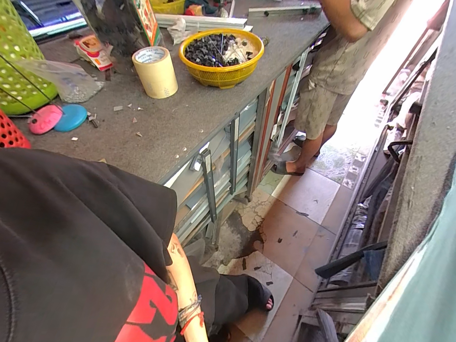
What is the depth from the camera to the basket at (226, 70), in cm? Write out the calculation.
Opposite edges: (178, 52), (264, 52)
True size parallel to the image plane ~ 24.8 cm
Apparent size = 264 - 178 = 86 px
Focal length ~ 190 px
Depth = focal length * true size / apparent size = 190 * 24.8 / 86 = 54.8 cm
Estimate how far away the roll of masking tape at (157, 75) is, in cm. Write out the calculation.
Opposite edges: (147, 47), (164, 98)
True size parallel to the image plane ~ 14.7 cm
Apparent size = sqrt((164 - 147)**2 + (98 - 47)**2) = 54 px
Depth = focal length * true size / apparent size = 190 * 14.7 / 54 = 51.7 cm
